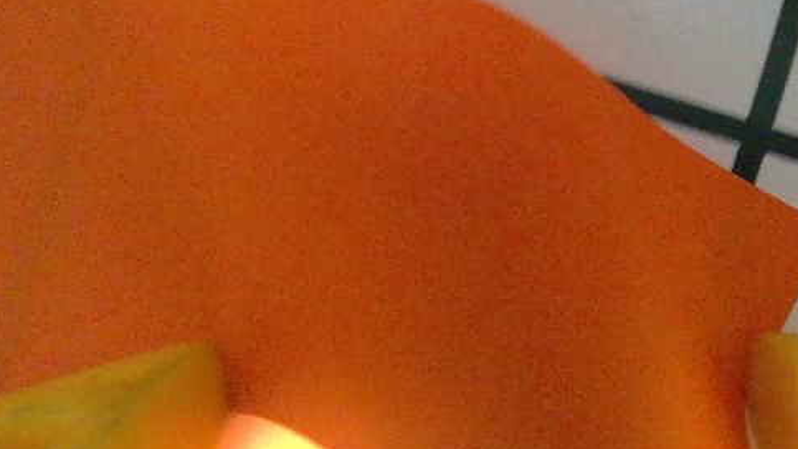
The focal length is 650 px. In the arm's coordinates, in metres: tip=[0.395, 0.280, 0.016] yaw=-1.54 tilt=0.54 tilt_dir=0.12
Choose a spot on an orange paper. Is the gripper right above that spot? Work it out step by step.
Orange paper: pixel (227, 127)
Spot straight below the gripper: (482, 369)
Offset right in the picture ≈ -0.038 m
Offset up in the picture ≈ 0.037 m
Picture right, in the arm's axes = (cos(yaw), sin(yaw)) = (cos(-1.54), sin(-1.54)) = (0.031, -1.000)
Picture up, in the arm's axes = (-sin(yaw), cos(yaw)) = (1.000, 0.031)
Move = offset right · picture right + offset up · picture up = -0.038 · (0.031, -1.000) + 0.037 · (1.000, 0.031) = (0.036, 0.039) m
New position = tip + move = (0.395, 0.280) + (0.036, 0.039) = (0.431, 0.319) m
Distance to move = √(0.036² + 0.039²) = 0.053 m
Lined up (within 0.02 m)? 0.053 ≥ 0.02, so no
